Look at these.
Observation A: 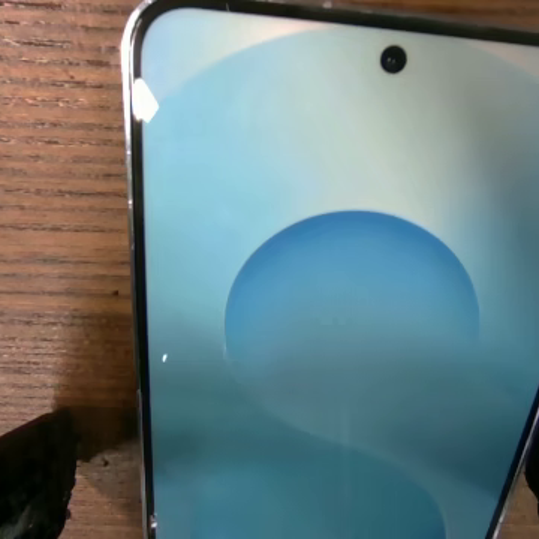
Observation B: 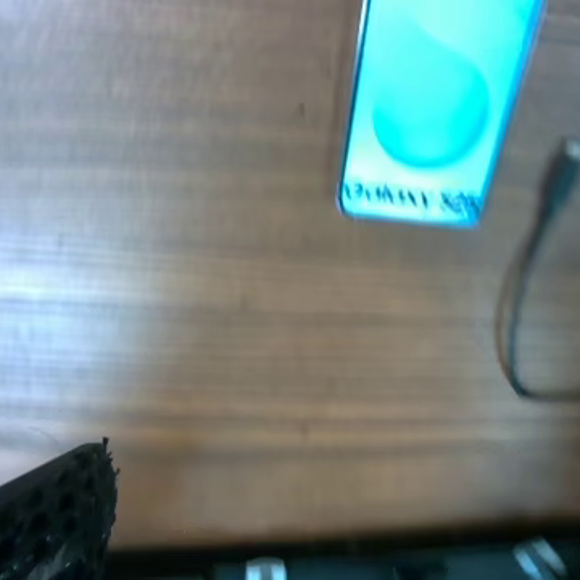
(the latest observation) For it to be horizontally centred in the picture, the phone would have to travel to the left.
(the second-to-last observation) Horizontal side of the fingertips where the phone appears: right
